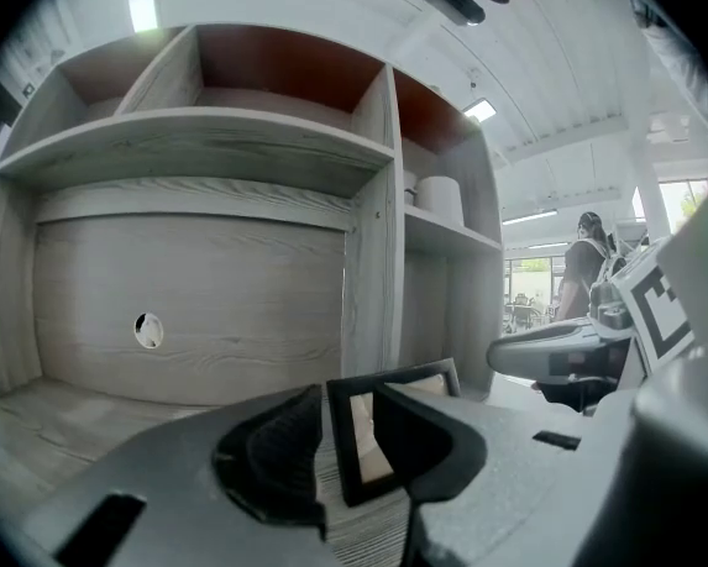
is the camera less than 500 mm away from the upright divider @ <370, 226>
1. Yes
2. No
1

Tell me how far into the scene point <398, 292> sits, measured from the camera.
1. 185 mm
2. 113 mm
1

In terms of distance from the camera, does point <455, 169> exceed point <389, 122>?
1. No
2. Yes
2

